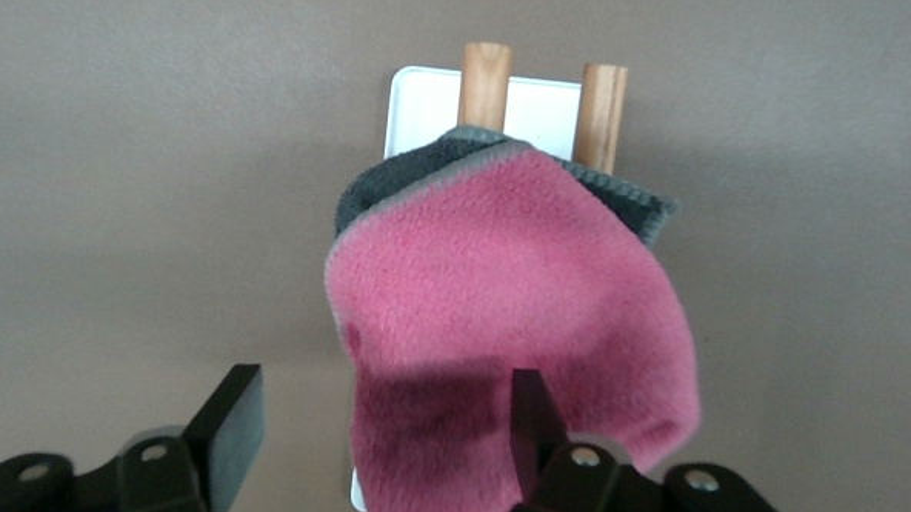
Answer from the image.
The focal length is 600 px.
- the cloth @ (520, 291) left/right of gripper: Right.
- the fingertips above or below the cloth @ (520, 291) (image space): Below.
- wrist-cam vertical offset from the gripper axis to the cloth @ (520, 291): Up by 36 millimeters.
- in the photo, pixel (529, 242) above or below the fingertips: Above.
